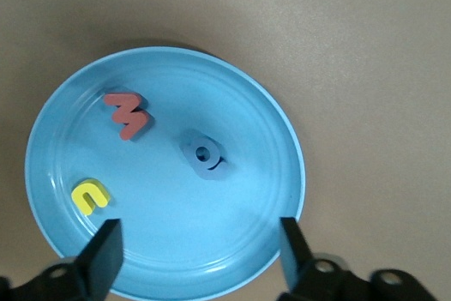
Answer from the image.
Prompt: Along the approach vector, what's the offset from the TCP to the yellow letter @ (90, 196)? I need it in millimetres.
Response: The forward offset of the yellow letter @ (90, 196) from the gripper's fingertips along the approach axis is 89 millimetres.

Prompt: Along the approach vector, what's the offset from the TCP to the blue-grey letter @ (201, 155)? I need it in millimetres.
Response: The forward offset of the blue-grey letter @ (201, 155) from the gripper's fingertips along the approach axis is 85 millimetres.

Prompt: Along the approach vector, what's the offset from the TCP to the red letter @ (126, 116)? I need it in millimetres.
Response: The forward offset of the red letter @ (126, 116) from the gripper's fingertips along the approach axis is 77 millimetres.

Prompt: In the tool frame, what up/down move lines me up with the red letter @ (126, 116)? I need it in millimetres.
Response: The up/down move of the end effector in its own frame that lines it up with the red letter @ (126, 116) is 45 millimetres up.

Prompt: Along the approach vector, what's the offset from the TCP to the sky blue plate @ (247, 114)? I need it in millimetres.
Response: The forward offset of the sky blue plate @ (247, 114) from the gripper's fingertips along the approach axis is 78 millimetres.

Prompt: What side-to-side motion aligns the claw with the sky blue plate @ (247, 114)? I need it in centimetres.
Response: For the fingers to line up with the sky blue plate @ (247, 114), the hand should shift 2.9 centimetres right.

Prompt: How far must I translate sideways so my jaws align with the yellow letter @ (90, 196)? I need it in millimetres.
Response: To be in line with the yellow letter @ (90, 196), the fingertips should slide 90 millimetres left.

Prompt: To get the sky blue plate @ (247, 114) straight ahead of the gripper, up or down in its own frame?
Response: In gripper coordinates, pointing straight at the sky blue plate @ (247, 114) requires the gripper to move up.

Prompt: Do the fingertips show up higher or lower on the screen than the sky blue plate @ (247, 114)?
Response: In the image, the fingertips appear lower than the sky blue plate @ (247, 114).

